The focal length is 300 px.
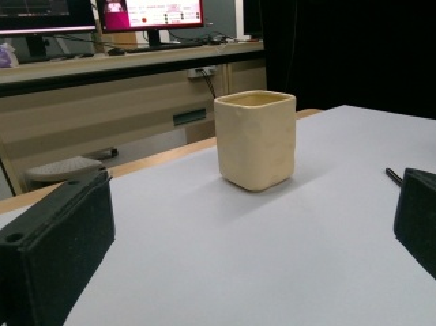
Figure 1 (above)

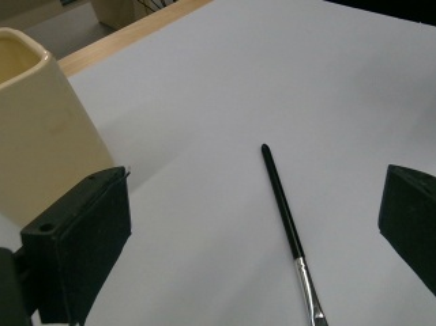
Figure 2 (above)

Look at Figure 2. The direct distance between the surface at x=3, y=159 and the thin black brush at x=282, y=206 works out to 17 centimetres.
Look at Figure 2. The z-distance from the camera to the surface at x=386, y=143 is 24 centimetres.
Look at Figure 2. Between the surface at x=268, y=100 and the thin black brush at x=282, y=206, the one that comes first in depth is the thin black brush at x=282, y=206.
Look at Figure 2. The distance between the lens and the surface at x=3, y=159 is 17 centimetres.
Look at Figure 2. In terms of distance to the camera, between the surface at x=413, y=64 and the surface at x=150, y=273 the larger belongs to the surface at x=413, y=64.
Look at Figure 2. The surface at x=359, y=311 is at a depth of 16 centimetres.
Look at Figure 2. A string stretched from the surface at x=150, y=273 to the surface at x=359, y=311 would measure 13 centimetres.
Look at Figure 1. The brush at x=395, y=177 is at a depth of 36 centimetres.
